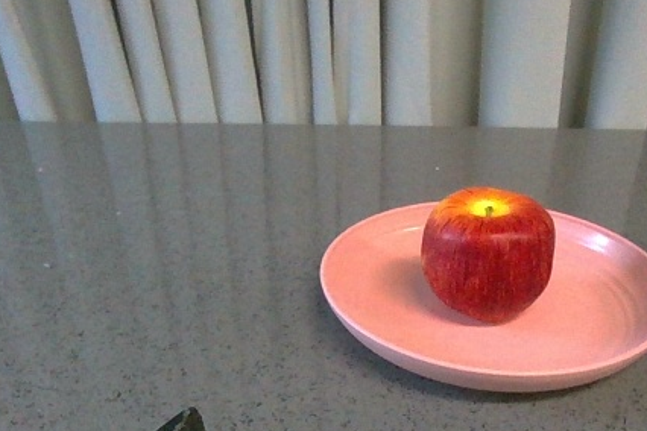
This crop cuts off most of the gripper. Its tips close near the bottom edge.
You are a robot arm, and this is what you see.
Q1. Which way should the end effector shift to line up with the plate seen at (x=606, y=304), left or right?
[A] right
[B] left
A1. [A]

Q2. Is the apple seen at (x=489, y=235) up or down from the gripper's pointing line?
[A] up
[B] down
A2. [B]

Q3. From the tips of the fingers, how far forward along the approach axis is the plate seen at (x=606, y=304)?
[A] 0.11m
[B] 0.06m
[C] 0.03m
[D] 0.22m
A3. [D]

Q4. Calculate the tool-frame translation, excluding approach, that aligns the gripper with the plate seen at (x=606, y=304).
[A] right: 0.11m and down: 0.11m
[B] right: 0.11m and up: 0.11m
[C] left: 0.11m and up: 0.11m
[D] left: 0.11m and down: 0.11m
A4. [A]

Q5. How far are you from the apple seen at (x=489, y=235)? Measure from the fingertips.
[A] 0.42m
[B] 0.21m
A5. [B]

